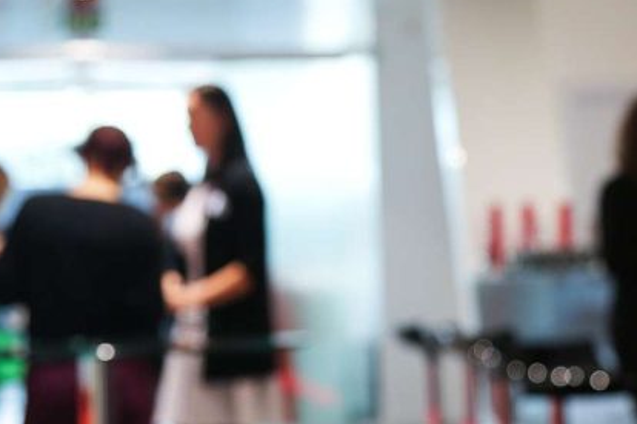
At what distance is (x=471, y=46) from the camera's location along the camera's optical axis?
9.10 meters

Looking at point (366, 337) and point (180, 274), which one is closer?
point (180, 274)

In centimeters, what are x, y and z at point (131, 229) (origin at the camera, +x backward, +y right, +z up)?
(-424, -46, -4)

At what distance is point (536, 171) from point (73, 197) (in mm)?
5282

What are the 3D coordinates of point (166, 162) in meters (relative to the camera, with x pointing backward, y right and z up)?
(-9.81, -0.87, 0.29)

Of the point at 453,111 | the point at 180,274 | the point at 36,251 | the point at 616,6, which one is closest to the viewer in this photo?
the point at 36,251

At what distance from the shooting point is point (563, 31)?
11430mm

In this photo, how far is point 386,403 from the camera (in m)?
9.20

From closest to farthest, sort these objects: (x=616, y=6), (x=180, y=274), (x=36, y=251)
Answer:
(x=36, y=251)
(x=180, y=274)
(x=616, y=6)

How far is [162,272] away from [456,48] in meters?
4.90

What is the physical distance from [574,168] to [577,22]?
1074mm

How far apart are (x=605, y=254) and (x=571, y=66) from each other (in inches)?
260

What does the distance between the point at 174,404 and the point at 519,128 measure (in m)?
4.78

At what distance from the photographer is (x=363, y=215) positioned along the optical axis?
30.9ft

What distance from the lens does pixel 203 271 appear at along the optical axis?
15.4 feet

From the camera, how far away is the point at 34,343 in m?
4.30

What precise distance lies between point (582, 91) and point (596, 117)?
0.77ft

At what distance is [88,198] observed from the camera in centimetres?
425

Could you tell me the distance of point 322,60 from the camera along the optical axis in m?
9.60

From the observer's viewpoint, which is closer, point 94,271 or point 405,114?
point 94,271

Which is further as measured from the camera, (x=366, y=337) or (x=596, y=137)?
(x=596, y=137)

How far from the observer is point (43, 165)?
974cm

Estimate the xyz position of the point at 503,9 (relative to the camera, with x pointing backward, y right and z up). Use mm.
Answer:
(-9129, 1002, 1093)
